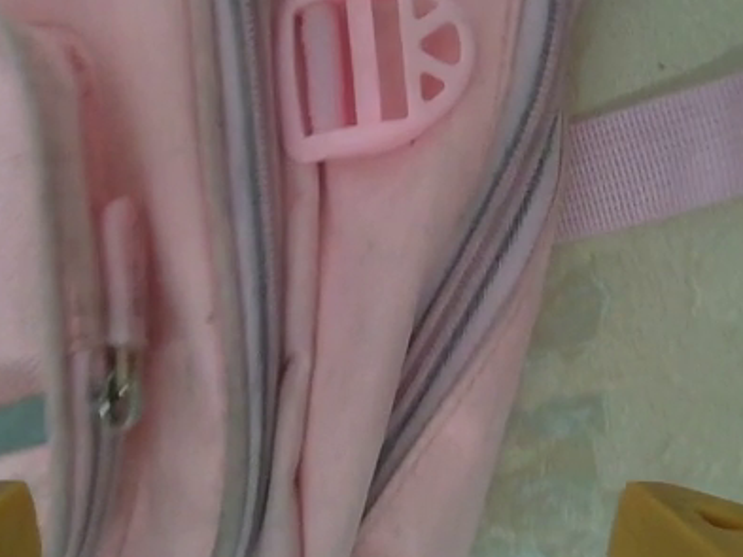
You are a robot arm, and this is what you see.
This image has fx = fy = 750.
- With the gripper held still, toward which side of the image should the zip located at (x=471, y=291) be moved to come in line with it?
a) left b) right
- a)
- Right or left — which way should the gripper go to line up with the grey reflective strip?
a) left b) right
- a)
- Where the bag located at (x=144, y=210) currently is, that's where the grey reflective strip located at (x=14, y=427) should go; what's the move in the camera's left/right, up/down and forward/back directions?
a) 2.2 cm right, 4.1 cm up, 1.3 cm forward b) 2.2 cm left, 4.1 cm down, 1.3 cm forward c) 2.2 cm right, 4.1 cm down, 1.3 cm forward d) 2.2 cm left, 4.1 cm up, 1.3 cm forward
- a)
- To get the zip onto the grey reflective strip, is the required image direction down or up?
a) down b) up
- a)
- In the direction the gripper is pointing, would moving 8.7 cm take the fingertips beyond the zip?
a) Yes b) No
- a)
